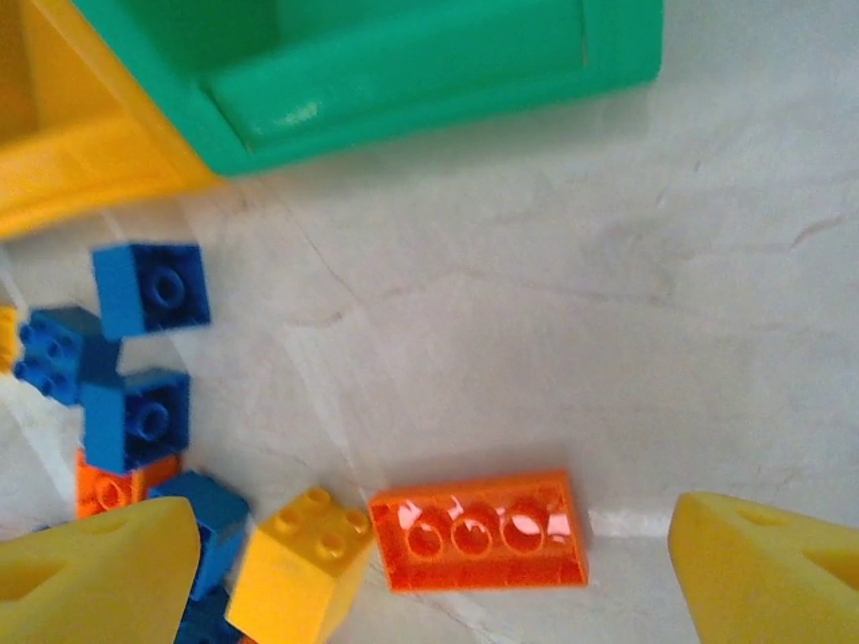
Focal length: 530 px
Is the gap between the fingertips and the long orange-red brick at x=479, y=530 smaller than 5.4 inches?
yes
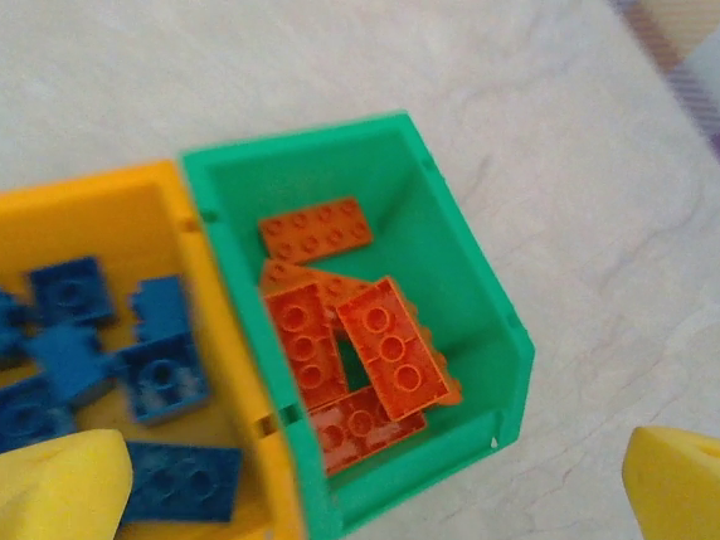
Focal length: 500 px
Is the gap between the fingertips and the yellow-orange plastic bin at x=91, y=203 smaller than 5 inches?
no
